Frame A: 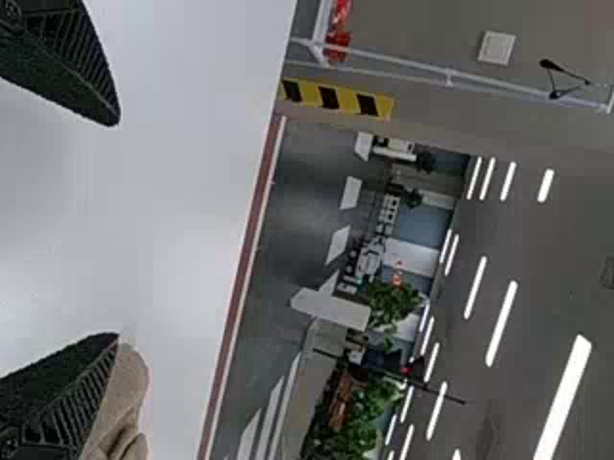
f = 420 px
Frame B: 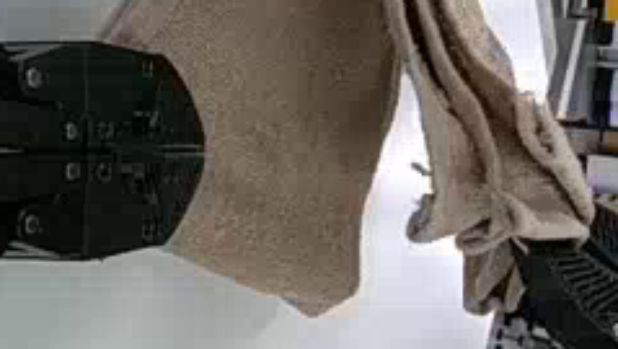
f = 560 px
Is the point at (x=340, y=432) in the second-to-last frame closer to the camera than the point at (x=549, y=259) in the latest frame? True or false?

false

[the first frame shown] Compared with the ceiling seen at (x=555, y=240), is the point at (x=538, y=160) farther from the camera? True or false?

false

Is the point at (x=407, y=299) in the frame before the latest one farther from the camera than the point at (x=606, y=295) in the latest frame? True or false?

true

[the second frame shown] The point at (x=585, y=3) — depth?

about 5.4 meters

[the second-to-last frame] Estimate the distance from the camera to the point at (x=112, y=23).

about 0.2 meters

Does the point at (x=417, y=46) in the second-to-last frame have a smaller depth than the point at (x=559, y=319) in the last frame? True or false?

false

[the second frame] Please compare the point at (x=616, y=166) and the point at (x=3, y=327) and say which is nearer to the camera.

the point at (x=3, y=327)

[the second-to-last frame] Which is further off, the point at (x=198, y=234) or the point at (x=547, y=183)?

the point at (x=547, y=183)

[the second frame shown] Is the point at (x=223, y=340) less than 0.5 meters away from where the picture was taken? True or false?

true

